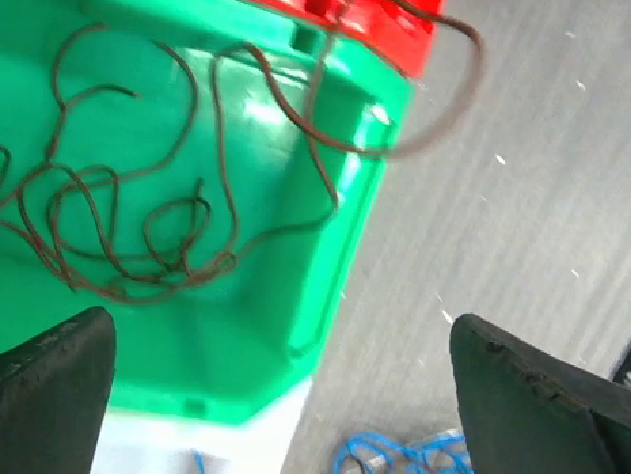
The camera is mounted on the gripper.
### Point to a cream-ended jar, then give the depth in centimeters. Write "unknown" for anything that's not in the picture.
unknown

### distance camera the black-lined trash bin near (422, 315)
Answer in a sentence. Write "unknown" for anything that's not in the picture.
unknown

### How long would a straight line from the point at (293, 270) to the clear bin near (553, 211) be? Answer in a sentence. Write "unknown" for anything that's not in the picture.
unknown

